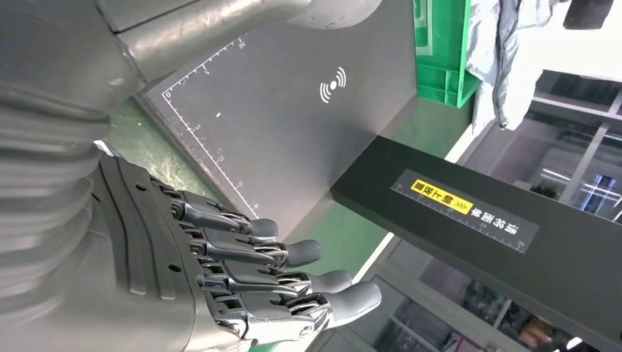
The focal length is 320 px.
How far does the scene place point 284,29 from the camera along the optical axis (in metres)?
0.31

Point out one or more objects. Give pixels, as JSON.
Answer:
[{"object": "plate", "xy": [293, 110]}]

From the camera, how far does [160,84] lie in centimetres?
24.7

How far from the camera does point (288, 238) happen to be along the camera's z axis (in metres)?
0.45
